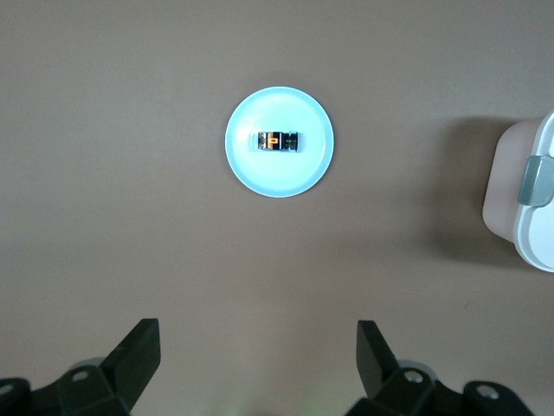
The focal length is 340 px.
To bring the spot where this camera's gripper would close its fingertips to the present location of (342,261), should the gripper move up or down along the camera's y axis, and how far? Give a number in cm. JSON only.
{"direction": "down", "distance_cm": 2.9}

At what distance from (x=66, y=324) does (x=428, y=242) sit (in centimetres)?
72.0

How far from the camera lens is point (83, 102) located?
0.591 m

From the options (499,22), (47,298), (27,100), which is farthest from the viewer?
(47,298)

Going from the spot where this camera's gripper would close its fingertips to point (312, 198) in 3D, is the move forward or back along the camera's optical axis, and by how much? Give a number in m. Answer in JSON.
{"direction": "forward", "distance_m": 0.437}

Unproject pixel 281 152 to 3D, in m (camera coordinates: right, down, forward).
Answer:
(0.003, -0.104, 0.584)

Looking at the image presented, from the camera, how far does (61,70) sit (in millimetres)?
583

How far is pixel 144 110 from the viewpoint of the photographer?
1.930 ft

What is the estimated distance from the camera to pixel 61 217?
628 millimetres

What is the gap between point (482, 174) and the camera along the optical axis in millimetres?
581

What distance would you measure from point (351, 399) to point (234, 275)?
34.6cm

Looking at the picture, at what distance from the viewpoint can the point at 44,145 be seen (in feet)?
1.988

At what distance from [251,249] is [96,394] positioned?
1.736ft

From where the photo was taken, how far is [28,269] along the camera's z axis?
64.8 cm

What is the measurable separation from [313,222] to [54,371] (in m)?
0.612

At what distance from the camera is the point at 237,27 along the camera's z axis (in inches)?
22.01

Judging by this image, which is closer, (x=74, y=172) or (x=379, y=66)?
(x=379, y=66)

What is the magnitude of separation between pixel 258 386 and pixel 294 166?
44.3cm

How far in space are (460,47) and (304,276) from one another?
47.3 centimetres

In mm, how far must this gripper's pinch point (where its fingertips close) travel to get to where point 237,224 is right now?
458

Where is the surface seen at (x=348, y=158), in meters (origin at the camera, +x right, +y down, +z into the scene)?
(0.120, -0.094, 0.587)

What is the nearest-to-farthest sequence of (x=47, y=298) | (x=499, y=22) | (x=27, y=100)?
(x=499, y=22), (x=27, y=100), (x=47, y=298)

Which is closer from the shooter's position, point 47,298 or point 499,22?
point 499,22

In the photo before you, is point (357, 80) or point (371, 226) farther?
point (371, 226)

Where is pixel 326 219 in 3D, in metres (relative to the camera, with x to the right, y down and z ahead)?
(0.085, 0.014, 0.607)

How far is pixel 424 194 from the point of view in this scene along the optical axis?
591mm

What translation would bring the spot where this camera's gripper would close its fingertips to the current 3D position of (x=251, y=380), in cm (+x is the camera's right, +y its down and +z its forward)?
(-4.6, 27.6, 50.4)
